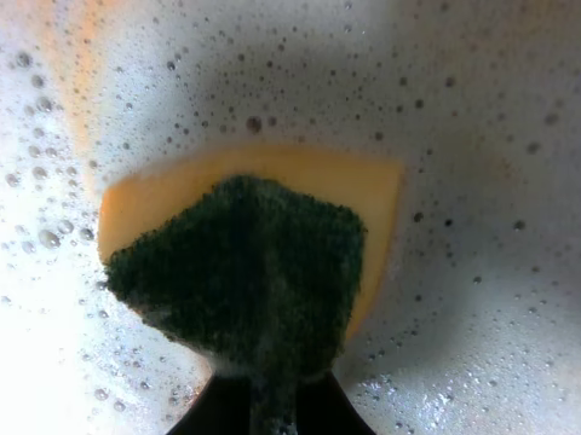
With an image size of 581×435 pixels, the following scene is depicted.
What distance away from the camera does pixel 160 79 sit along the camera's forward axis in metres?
0.08

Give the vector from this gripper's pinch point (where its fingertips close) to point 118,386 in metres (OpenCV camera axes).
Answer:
(-0.038, 0.009, 0.002)

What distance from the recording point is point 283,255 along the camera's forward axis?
0.08 m

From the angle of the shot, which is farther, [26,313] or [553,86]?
[26,313]

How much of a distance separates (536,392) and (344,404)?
54mm

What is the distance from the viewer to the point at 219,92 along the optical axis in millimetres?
76

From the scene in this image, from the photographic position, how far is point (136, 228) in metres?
0.08

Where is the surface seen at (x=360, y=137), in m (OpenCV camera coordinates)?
(0.013, -0.016, 0.077)

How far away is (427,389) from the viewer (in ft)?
0.30

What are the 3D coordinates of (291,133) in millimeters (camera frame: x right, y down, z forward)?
(0, -17, 78)

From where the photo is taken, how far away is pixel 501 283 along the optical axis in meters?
0.08

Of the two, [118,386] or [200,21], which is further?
[118,386]

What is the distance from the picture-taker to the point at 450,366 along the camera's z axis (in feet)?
0.29

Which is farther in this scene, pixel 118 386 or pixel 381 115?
pixel 118 386

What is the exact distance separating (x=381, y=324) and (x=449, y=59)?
5.5cm

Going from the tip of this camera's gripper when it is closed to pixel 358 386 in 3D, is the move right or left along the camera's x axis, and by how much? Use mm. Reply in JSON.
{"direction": "right", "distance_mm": 22}

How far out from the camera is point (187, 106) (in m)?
0.08

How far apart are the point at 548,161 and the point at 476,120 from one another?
0.050 feet

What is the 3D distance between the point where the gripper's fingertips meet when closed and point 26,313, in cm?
6.2

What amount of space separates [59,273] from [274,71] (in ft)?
0.22

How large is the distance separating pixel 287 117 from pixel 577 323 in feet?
0.24

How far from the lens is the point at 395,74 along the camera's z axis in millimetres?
72

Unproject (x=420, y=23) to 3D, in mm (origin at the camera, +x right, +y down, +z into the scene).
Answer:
(22, -34, 69)
